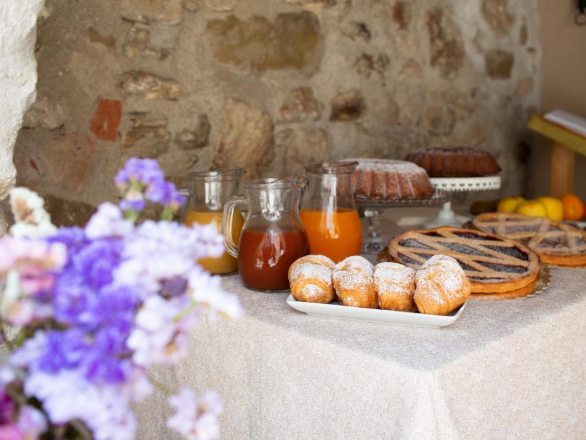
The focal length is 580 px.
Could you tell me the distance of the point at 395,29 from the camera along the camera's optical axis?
1926mm

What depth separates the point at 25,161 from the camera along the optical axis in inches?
45.7

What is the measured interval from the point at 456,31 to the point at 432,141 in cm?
43

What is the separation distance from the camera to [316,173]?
104 centimetres

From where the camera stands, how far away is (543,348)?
2.77 ft

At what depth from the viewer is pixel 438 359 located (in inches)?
27.3

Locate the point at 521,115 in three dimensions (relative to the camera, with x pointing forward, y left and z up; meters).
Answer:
(2.55, -1.00, 0.46)

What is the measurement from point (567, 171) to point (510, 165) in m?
0.28

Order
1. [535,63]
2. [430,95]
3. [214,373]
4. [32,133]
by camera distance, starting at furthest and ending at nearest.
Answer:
[535,63], [430,95], [32,133], [214,373]

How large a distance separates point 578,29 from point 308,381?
92.1 inches

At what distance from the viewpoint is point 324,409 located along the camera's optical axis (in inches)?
29.1

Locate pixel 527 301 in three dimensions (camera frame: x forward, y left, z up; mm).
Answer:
(929, -376, -131)

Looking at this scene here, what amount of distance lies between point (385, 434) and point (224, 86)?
3.37 feet

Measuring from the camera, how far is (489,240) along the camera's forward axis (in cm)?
113

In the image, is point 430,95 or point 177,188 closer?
point 177,188

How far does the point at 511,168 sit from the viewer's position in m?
2.56

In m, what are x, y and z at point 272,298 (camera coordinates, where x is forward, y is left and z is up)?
(0.95, 0.03, -0.13)

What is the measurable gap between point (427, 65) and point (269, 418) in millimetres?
1597

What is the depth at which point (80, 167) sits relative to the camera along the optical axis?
125 cm

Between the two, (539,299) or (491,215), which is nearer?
(539,299)

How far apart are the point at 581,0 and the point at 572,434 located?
6.98 feet

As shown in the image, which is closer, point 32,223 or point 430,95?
point 32,223

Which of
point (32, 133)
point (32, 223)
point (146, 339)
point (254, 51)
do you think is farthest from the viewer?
point (254, 51)
